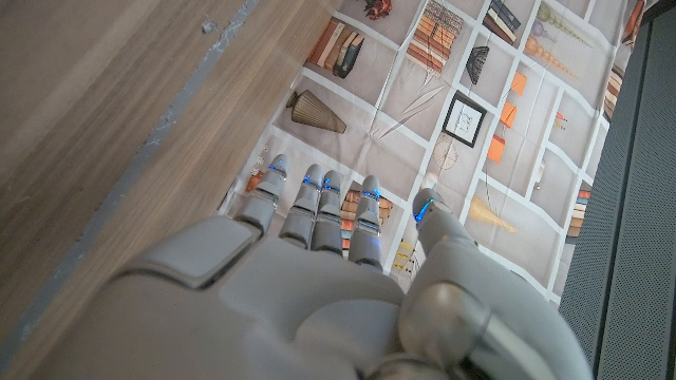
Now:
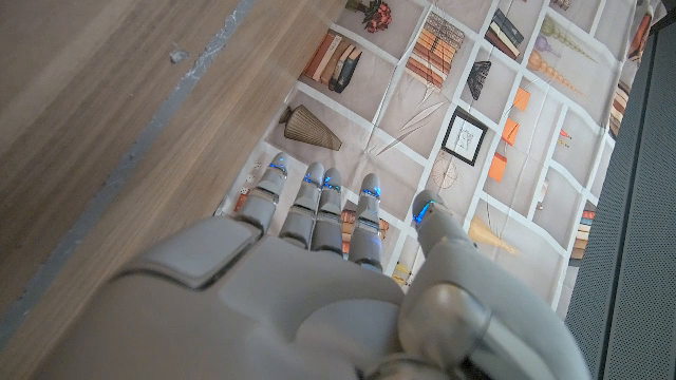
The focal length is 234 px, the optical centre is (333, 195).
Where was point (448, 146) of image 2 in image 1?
[448, 128]
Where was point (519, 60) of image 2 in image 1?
[516, 45]
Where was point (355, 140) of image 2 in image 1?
[359, 123]
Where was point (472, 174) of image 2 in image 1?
[472, 156]
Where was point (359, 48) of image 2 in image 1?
[361, 34]
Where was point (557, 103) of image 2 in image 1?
[553, 87]
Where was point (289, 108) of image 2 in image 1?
[296, 93]
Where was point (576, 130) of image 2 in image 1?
[571, 113]
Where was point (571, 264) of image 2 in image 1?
[568, 242]
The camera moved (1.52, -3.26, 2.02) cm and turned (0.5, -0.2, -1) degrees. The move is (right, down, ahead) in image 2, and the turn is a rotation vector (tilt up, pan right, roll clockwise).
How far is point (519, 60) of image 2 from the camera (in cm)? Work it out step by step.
Same point in image 1: (516, 45)
Lens distortion: small, but non-square pixels can throw off triangulation
Estimated depth ≈ 61.1 cm
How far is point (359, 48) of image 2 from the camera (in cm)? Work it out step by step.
Same point in image 1: (361, 34)
Lens distortion: small, but non-square pixels can throw off triangulation
Estimated depth ≈ 51.6 cm
